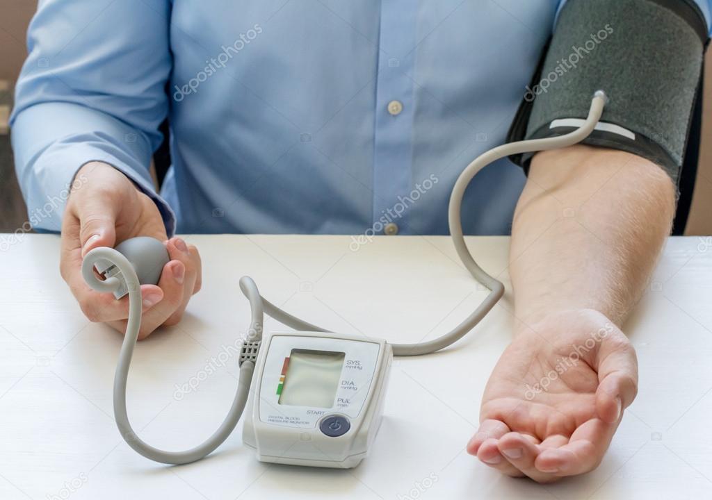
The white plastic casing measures 13 centimetres across.
